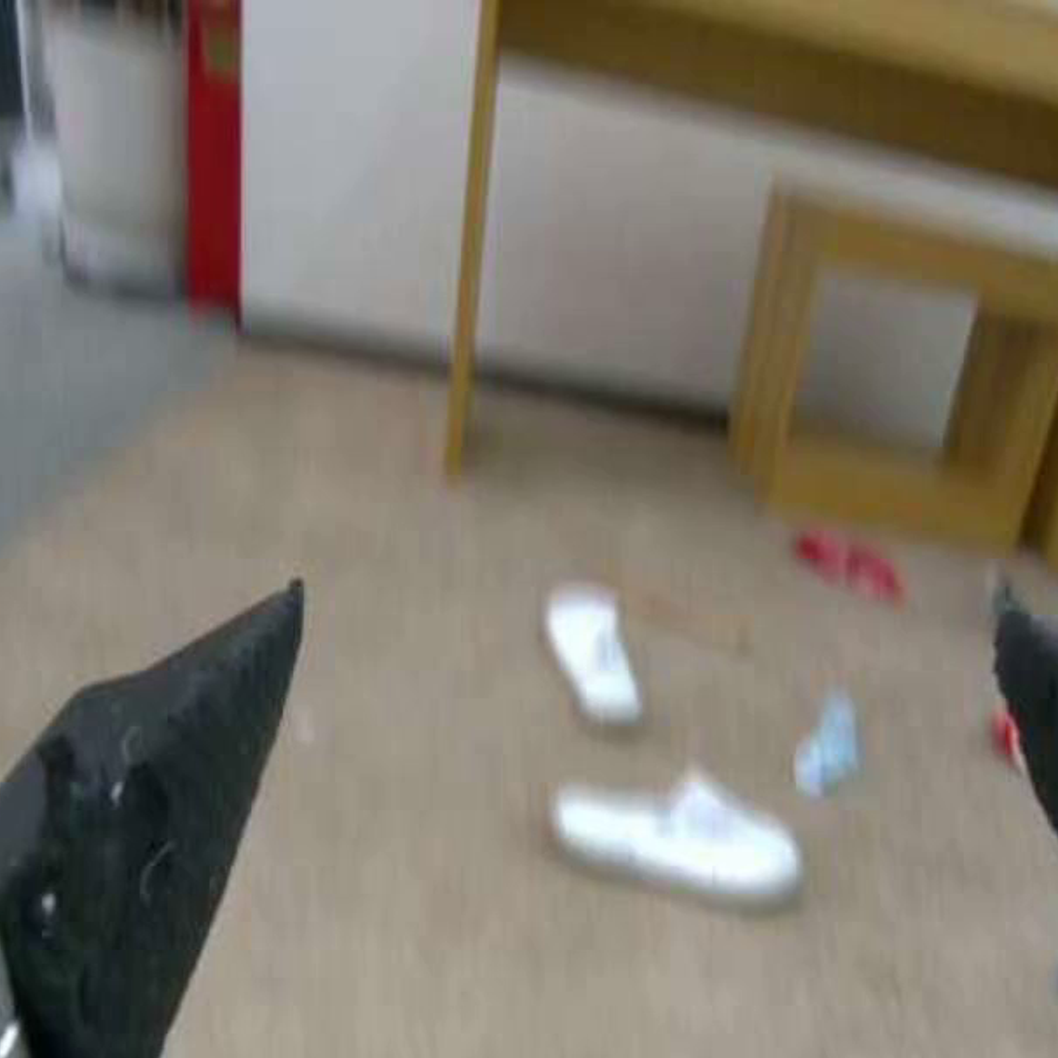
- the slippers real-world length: 26.6 cm
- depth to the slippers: 88.6 cm
